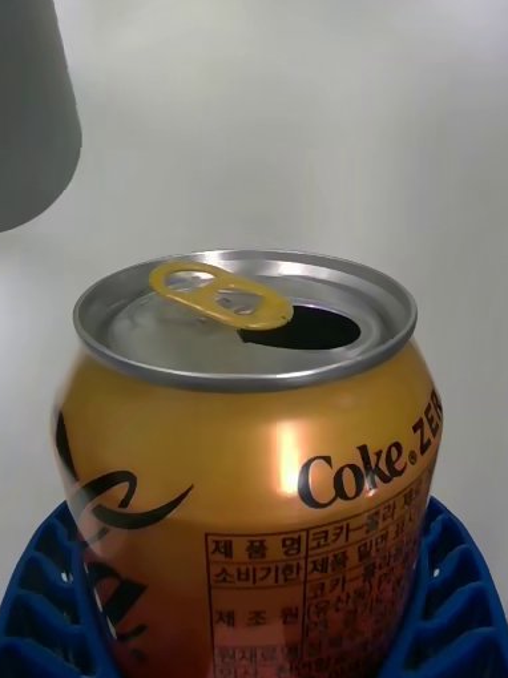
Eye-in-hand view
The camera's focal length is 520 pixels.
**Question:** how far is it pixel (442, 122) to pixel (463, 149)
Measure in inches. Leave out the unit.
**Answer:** 1.2

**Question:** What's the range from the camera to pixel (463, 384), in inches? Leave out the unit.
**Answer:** 16.3

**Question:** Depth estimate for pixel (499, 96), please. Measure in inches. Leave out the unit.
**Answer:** 18.2

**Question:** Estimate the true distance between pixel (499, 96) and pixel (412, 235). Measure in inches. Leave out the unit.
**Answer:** 6.5

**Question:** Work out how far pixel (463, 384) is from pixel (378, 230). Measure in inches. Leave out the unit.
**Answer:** 5.6

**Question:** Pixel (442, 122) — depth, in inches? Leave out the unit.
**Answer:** 17.8

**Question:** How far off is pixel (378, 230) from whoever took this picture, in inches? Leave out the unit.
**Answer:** 16.8

